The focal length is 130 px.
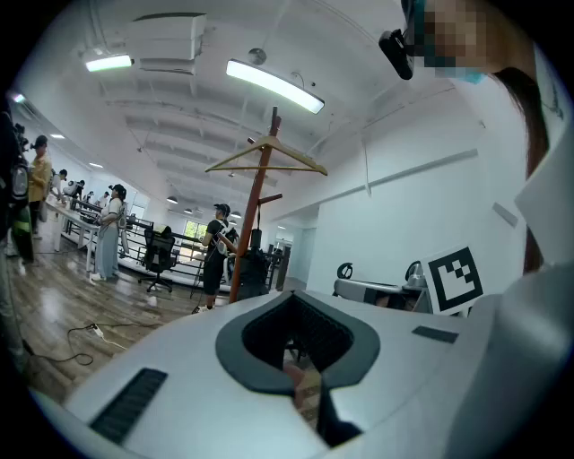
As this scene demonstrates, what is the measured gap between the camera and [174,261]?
76.28 inches

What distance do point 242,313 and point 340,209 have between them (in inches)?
81.63

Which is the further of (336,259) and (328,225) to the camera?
(328,225)

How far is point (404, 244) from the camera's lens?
1.038 meters

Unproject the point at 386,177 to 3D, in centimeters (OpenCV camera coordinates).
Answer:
(112.6, -56.6, 131.6)

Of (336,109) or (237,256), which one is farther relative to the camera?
(336,109)

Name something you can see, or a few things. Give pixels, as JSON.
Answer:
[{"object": "wooden hanger", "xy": [266, 153]}]

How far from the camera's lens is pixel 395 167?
47.99 inches

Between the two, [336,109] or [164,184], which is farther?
[164,184]

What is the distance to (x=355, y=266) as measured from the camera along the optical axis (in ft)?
4.812

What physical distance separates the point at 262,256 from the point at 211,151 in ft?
13.694

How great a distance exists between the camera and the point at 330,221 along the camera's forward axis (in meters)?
2.077

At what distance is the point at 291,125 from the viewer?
2.266 meters

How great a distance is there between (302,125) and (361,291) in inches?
113.36

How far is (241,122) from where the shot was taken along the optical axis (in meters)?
2.104

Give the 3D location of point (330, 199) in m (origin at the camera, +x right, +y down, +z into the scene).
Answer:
(0.705, -0.462, 2.188)

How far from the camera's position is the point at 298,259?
3.932 m

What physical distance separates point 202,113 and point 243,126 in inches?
34.26
